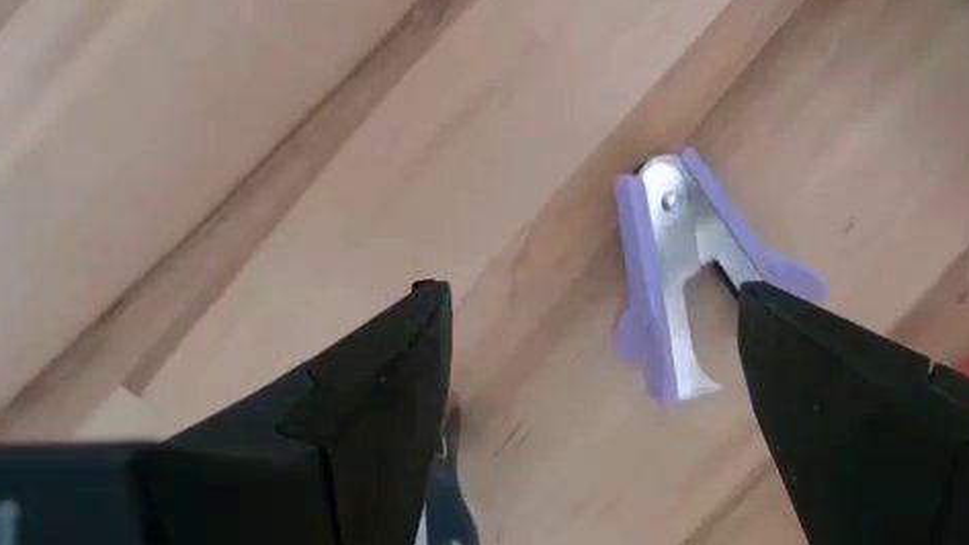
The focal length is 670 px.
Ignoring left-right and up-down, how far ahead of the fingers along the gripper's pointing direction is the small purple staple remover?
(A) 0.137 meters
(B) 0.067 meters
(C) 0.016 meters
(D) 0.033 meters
(D)
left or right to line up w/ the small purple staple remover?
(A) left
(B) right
(B)
